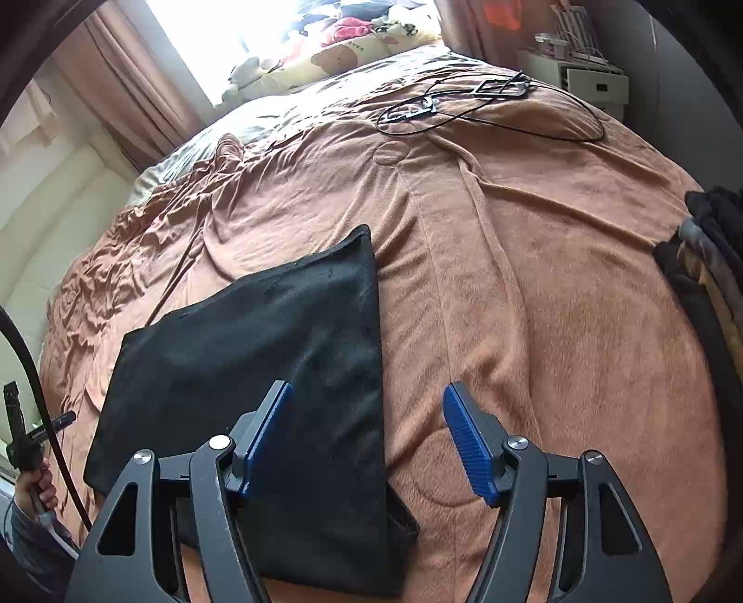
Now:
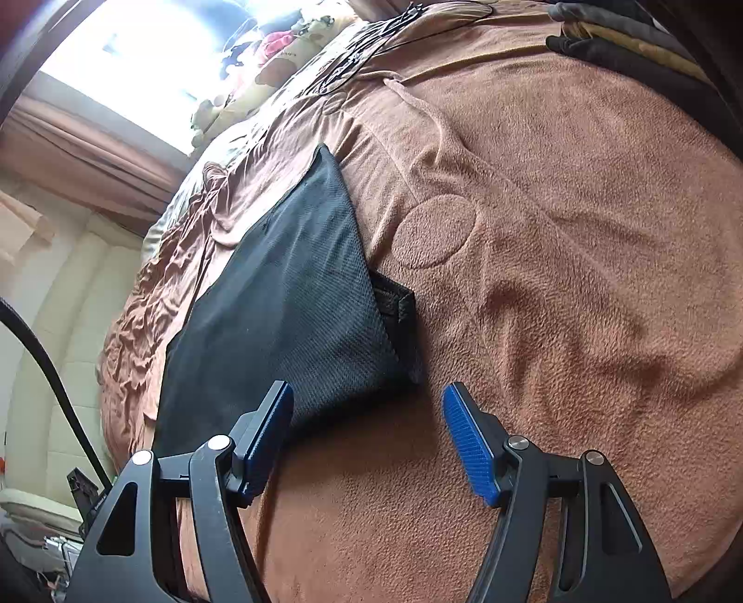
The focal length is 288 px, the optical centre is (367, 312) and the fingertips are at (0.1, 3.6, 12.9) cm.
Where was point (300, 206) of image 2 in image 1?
[318, 306]
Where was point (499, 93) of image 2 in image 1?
[585, 302]
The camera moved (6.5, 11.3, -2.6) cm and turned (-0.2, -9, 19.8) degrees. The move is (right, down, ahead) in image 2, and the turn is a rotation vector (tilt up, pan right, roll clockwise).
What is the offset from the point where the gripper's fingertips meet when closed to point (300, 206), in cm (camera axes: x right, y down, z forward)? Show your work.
Match in image 1: (318, 306)
Lens distortion: too large to triangulate
Depth ≈ 30.8 cm
Right of the camera ≈ -7.7 cm
Down from the camera ≈ -12.2 cm
Offset = (right, down, depth) - fingertips = (-7.7, -12.2, 30.8) - (0.1, 3.6, 12.9) = (-7.8, -15.8, 17.9) cm
Between the fingers? no
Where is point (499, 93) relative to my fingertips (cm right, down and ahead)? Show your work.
Match in image 1: (585, 302)
Lens distortion: noticeable, but triangulation still works here
Without the rotation = (585, 302) rotated by (0.2, 9, -19.8) degrees = (646, 207)
Disparity in x = 646 - 499 = 147 px
Pixels from centre = 646 - 367 = 279 px
Depth = (focal length · move right - pixels from centre · move ahead) / disparity = (288 · 6.5 - 279 · (-2.6)) / 147 = (1872 - (-725.4)) / 147 = 2597.4 / 147 = 17.7 cm
Right of the camera ≈ 11.6 cm
Down from the camera ≈ -19.3 cm
Offset = (right, down, depth) - fingertips = (11.6, -19.3, 17.7) - (0.1, 3.6, 12.9) = (11.5, -22.9, 4.8) cm
Between the fingers? no
